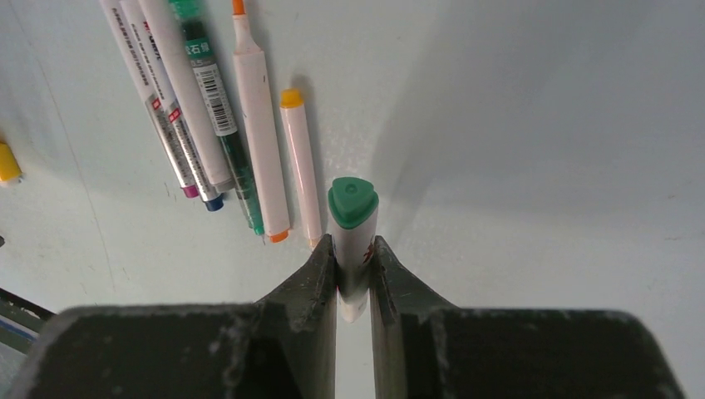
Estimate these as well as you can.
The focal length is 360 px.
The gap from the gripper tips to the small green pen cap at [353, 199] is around 5.3 centimetres.
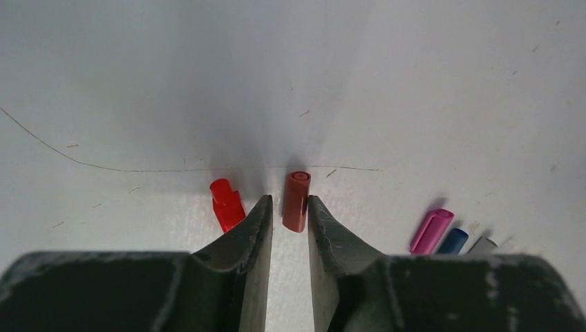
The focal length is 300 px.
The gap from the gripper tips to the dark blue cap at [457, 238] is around 13.5 centimetres.
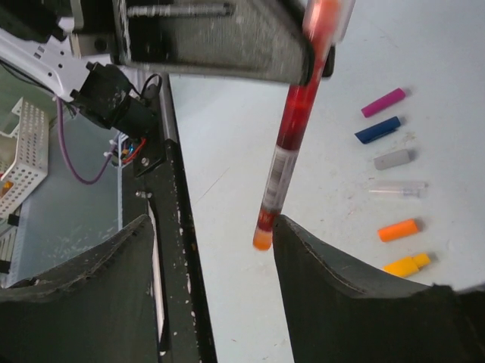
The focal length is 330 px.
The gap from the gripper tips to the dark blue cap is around 25.0 centimetres.
